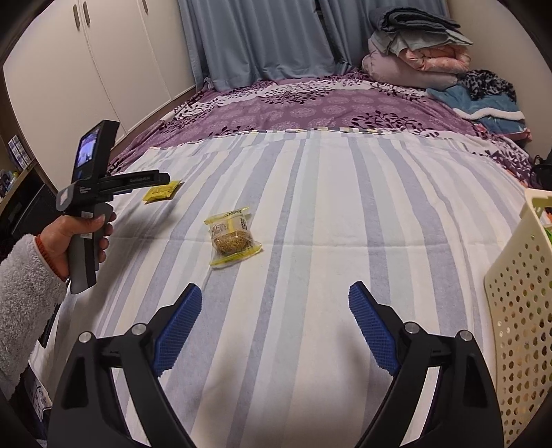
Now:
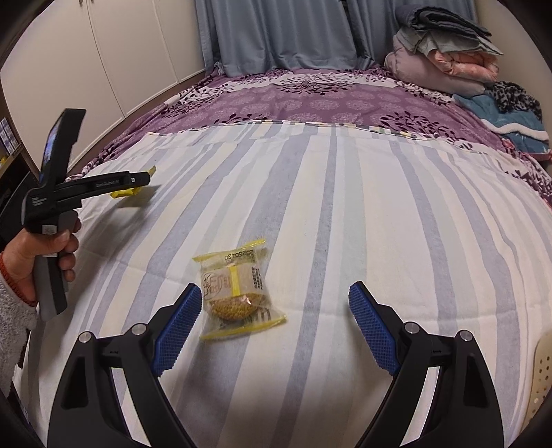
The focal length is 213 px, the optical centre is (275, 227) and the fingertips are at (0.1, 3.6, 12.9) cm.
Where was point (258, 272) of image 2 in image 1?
[244, 222]
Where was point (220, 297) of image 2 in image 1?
[222, 234]
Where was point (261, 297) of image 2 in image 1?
[246, 235]
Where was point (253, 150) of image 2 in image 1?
[242, 155]
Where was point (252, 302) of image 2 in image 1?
[241, 237]
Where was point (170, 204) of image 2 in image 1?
[183, 196]
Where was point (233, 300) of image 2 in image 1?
[230, 235]
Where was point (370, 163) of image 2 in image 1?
[326, 155]
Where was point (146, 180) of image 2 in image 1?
[167, 180]
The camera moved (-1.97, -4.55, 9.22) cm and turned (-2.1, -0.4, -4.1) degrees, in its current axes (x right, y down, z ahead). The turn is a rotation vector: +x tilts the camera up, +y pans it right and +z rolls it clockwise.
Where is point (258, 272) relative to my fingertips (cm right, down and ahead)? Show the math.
Match in image 1: (244, 222)
Lens distortion: small
Corrected for the turn = (244, 222) rotated by (2.1, 0.4, 4.1) degrees = (246, 212)
Disparity in y = 212 - 272 = -60 px
Pixels from centre = 212 - 227 = -15 px
Depth = (focal length * move down - pixels from centre * move ahead) / disparity = (213 * (-4.55) - (-15) * 9.22) / (-60) = (-969.15 - (-138.3)) / (-60) = -830.85 / (-60) = 13.8 cm
Right of the camera = (x - centre x) * depth / focal length = (258 - 275) * 13.8 / 213 = -1.1 cm
Down from the camera = (y - centre y) * depth / focal length = (272 - 227) * 13.8 / 213 = 2.9 cm
From the fingertips = (right, down, depth) - fingertips = (-1.1, 2.9, 13.8) - (0.1, 3.6, 12.9) = (-1.2, -0.7, 0.9) cm
Between the fingers? maybe
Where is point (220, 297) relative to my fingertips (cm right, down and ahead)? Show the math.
Match in image 1: (222, 234)
Lens distortion: small
Corrected for the turn = (222, 234) rotated by (2.1, 0.4, 4.1) degrees = (224, 222)
Disparity in y = 222 - 297 = -75 px
Pixels from centre = 222 - 227 = -5 px
Depth = (focal length * move down - pixels from centre * move ahead) / disparity = (213 * (-4.55) - (-5) * 9.22) / (-75) = (-969.15 - (-46.1)) / (-75) = -923.05 / (-75) = 12.3 cm
Right of the camera ≈ -3.4 cm
Down from the camera ≈ 4.3 cm
From the fingertips = (right, down, depth) - fingertips = (-3.4, 4.3, 12.3) - (0.1, 3.6, 12.9) = (-3.5, 0.7, -0.6) cm
Between the fingers? maybe
